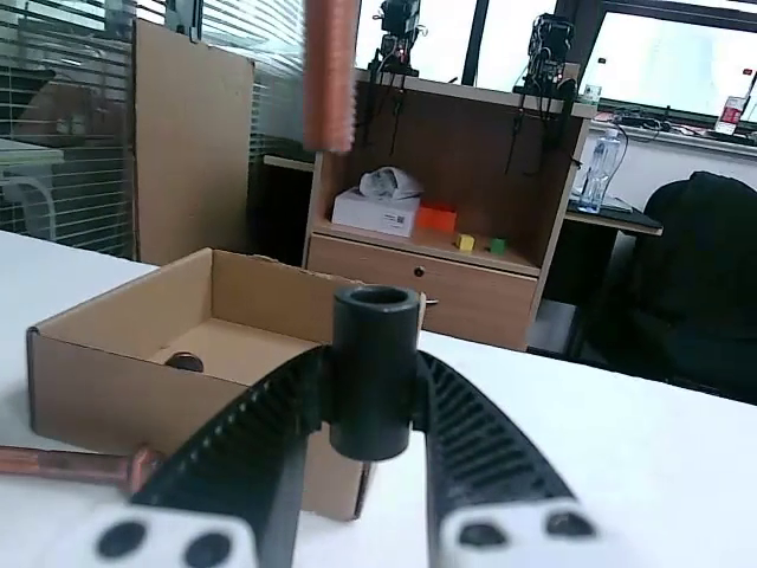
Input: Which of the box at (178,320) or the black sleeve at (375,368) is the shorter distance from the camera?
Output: The black sleeve sits closer.
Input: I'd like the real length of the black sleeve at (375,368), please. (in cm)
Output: Approximately 4.0 cm.
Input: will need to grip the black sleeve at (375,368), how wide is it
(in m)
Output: Looks like 0.019 m.
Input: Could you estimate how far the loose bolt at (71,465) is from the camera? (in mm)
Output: 209 mm or so.
